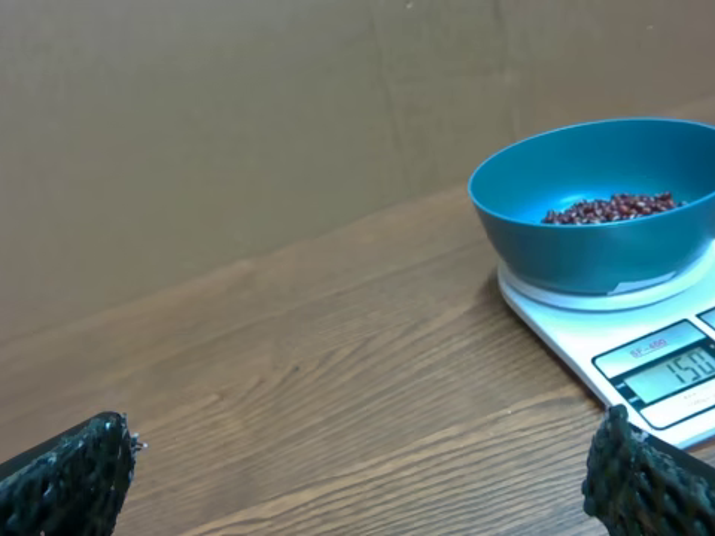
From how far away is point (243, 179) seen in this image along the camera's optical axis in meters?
0.581

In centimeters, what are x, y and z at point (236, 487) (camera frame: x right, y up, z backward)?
(-7.8, -14.1, -31.1)

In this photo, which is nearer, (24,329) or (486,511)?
(486,511)

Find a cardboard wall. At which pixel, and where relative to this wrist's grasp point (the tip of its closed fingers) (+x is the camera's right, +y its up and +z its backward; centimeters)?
(188,121), offset (-18.9, 19.7, -44.7)

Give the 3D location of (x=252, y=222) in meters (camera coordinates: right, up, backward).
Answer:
(-0.130, 0.057, -0.607)

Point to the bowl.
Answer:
(608,194)

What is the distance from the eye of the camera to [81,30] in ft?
1.601

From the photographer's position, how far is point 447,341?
37.1 centimetres

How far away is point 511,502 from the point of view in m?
0.248

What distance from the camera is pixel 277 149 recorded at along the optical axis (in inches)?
22.52

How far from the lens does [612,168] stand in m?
0.383

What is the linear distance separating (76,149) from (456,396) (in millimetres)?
482

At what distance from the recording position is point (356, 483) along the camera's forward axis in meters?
0.287

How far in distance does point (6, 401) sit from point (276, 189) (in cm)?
35.9

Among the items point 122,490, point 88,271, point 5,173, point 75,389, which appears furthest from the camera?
point 88,271

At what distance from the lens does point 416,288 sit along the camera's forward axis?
1.471ft

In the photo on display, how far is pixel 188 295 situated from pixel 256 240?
0.107 meters

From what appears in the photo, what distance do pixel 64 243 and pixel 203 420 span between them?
337mm

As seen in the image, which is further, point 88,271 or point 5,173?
point 88,271
